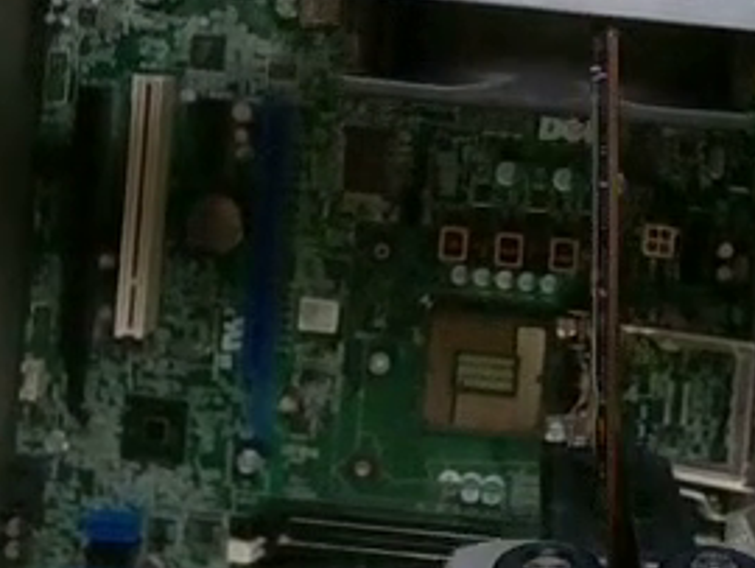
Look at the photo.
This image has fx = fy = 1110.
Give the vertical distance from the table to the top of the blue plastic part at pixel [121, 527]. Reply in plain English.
Its top is 1.6 centimeters up.

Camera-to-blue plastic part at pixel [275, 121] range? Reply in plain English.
Estimated at 36.9 centimeters.

